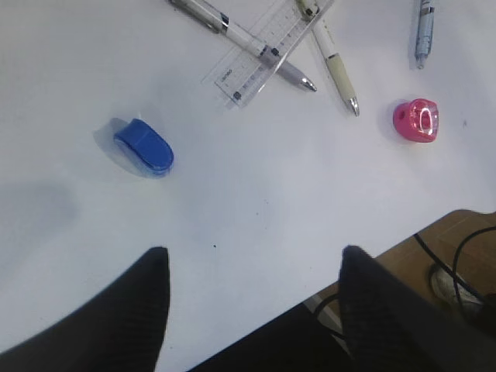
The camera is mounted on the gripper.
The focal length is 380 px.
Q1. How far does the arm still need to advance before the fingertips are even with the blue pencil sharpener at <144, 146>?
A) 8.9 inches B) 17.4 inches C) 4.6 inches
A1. C

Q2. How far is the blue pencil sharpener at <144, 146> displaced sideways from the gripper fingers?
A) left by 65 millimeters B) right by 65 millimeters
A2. A

